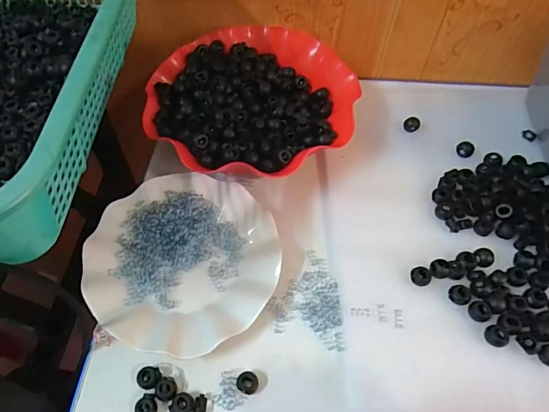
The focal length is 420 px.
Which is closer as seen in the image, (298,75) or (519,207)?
(519,207)

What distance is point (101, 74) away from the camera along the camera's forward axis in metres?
0.352

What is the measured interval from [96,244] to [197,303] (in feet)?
0.381

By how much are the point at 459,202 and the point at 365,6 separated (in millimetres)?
249

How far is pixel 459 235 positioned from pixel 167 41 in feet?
1.361

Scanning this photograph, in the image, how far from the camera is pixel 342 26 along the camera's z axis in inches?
20.47

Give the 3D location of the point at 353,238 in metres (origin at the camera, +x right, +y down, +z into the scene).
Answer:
(0.078, 0.032, 0.430)

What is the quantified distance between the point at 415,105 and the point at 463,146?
81 mm

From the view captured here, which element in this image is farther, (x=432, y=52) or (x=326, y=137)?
(x=432, y=52)

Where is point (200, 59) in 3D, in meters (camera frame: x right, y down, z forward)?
(-0.087, -0.172, 0.489)

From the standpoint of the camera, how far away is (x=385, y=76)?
577 millimetres

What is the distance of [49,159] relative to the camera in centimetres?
22.8

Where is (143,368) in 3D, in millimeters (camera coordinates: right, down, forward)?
(-110, 136, 344)

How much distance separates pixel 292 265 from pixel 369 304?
3.12 inches

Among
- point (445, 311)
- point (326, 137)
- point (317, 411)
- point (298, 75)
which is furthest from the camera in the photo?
point (298, 75)

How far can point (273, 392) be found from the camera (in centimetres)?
35.0

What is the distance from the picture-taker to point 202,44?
19.98 inches

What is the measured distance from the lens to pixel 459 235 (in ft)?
1.403

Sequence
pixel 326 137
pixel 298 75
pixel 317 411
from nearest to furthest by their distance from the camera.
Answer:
1. pixel 317 411
2. pixel 326 137
3. pixel 298 75

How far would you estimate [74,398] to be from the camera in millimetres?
340

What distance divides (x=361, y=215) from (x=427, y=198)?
72 mm

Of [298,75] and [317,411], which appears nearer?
[317,411]

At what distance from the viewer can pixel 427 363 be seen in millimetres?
364
